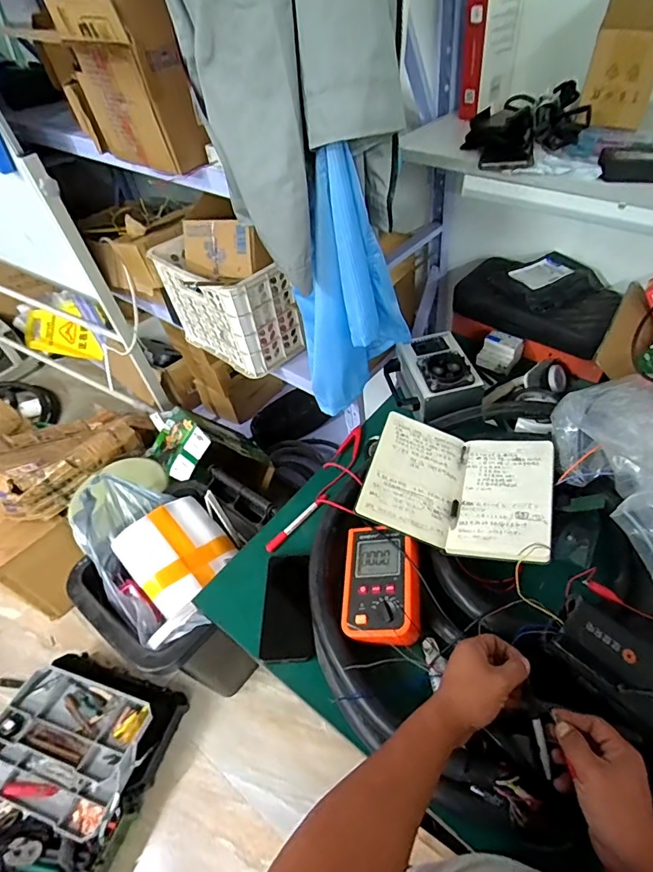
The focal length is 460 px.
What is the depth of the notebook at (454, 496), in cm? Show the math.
Edges: (363, 481), (551, 518)
Real span across the view ≈ 29.9 cm
Span in the image = √((551 - 363)² + (518 - 481)²) = 192 px
Distance = focal length × real span / span in the image = 460 × 29.9 / 192 = 71.6 cm
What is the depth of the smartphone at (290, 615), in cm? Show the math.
Edges: (289, 555), (289, 662)
Real span across the view ≈ 16.5 cm
Span in the image = 662 - 555 = 107 px
Distance = focal length × real span / span in the image = 460 × 16.5 / 107 = 70.9 cm
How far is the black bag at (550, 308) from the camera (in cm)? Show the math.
Edges: (460, 280), (606, 334)
Real span across the view ≈ 33.6 cm
Span in the image = √((606 - 460)² + (334 - 280)²) = 156 px
Distance = focal length × real span / span in the image = 460 × 33.6 / 156 = 99.1 cm
